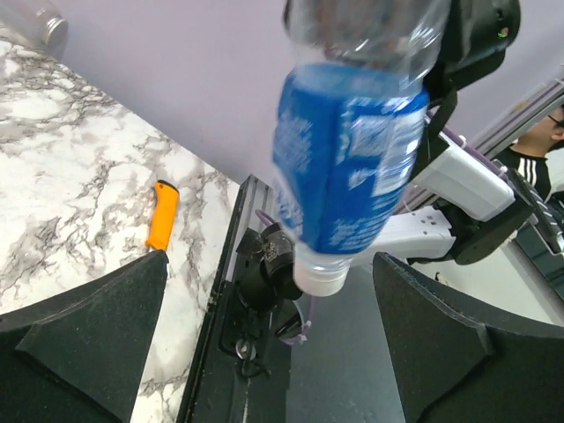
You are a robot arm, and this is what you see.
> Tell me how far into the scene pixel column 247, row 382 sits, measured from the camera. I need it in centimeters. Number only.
42.1
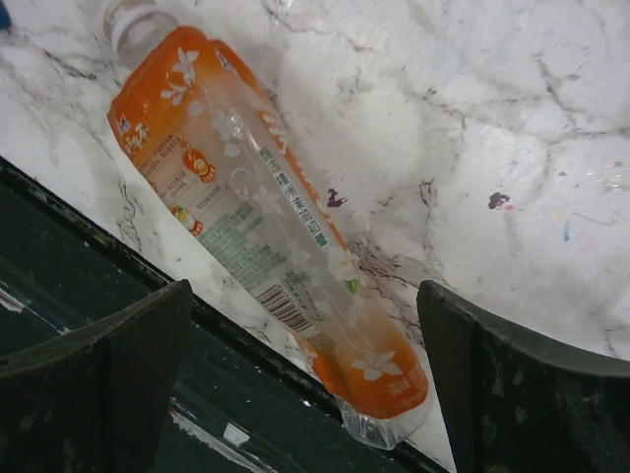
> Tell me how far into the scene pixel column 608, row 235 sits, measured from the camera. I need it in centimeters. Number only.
18.1
